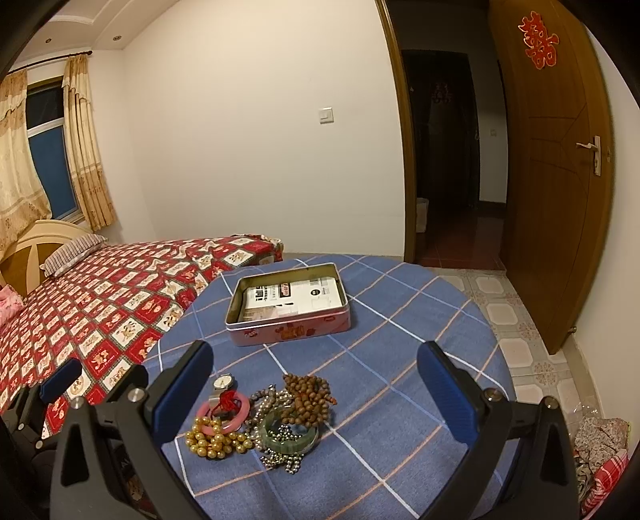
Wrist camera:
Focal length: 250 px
From the viewpoint of this photo, the watch @ (222, 383) is 0.303 m away.
Relative to the camera, the open pink tin @ (288, 306) is deeper than the blue checked cloth @ (400, 320) by 0.085 m.
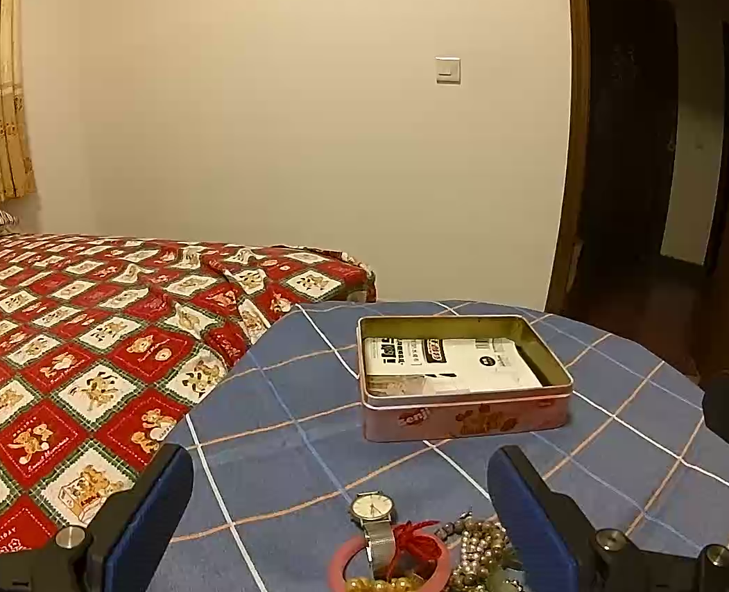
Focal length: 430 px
From the viewpoint of this photo, the blue checked cloth @ (647, 466) is 0.307 m away.
Relative to the camera, the dark doorway @ (647, 148) is deeper than the open pink tin @ (463, 373) by 2.024 m.
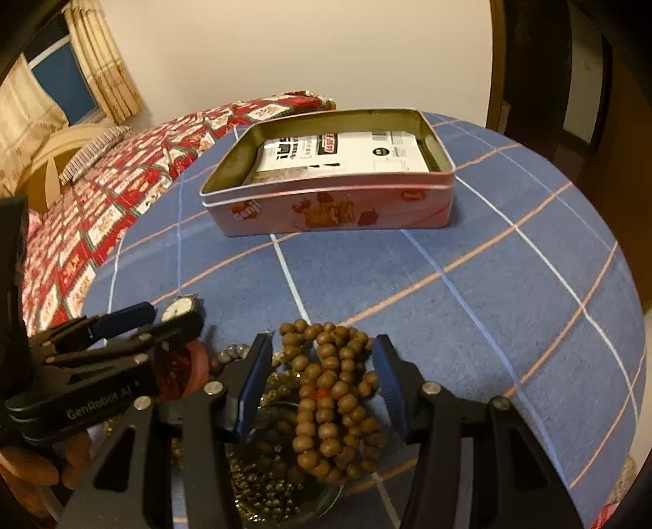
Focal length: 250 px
From the viewpoint of this photo, the wooden beads @ (326, 391) is 0.101 m away.
Relative to the camera, point (156, 193) is deeper than point (499, 173) by 0.125 m.
